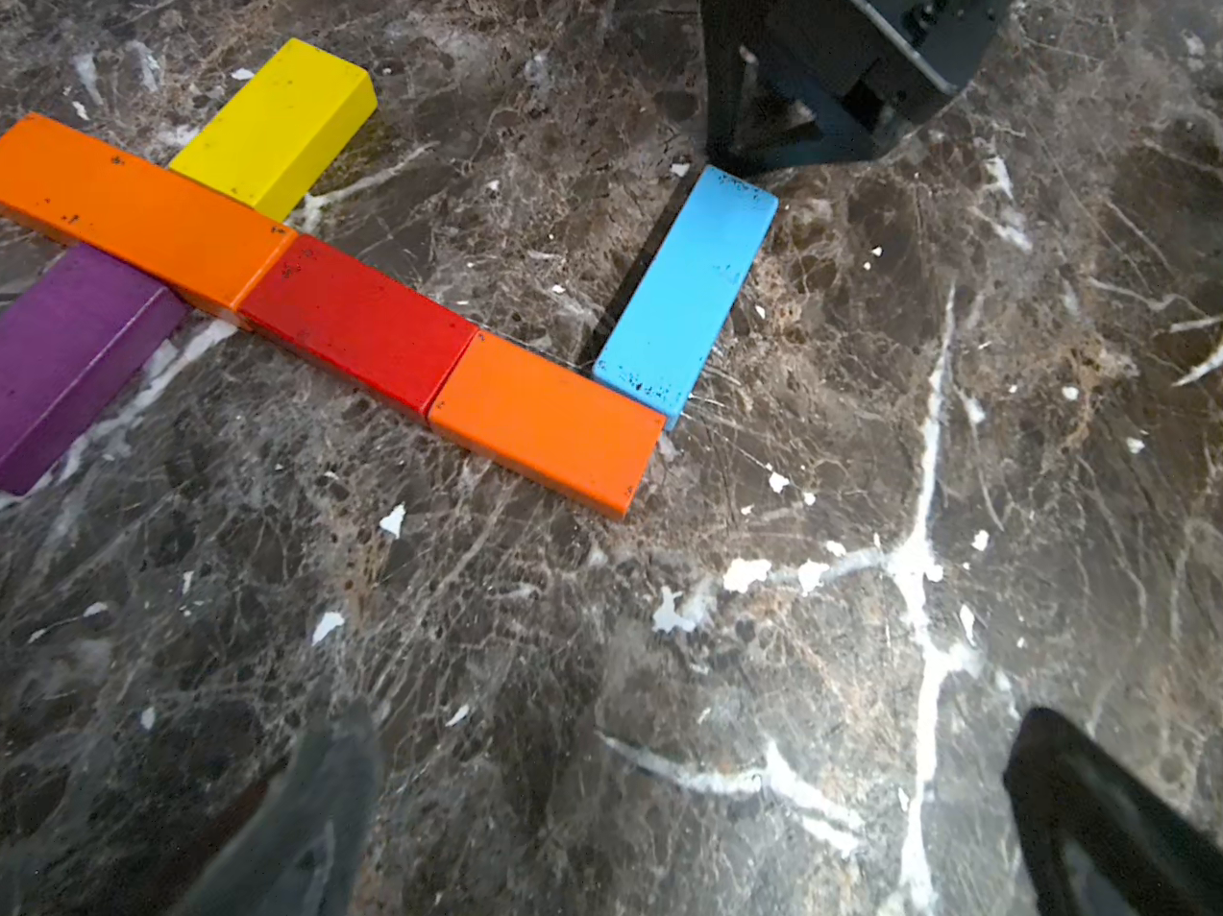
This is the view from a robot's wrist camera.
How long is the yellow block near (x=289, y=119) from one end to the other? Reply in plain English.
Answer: About 5.8cm.
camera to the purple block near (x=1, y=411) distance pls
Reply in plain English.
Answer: It's 16.1cm away.
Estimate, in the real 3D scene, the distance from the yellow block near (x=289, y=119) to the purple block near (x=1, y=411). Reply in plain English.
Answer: The distance is about 10.6cm.
